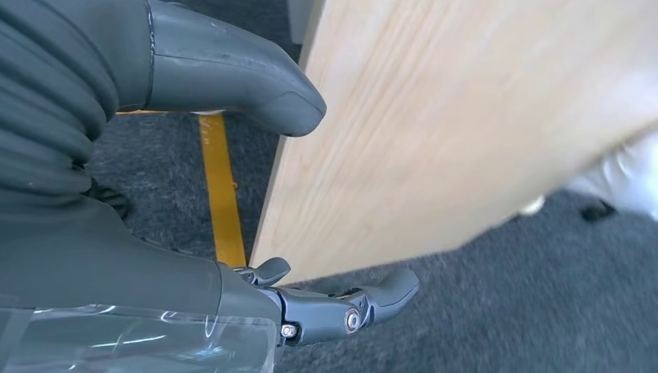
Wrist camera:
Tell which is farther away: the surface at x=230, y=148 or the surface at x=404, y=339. The surface at x=230, y=148.
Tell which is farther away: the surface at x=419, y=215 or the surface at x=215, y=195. The surface at x=215, y=195.
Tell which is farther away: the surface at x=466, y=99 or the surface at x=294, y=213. The surface at x=294, y=213.
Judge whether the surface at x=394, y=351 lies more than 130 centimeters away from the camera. No.
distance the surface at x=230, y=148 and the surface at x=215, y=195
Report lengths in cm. Approximately 15.2 centimeters.
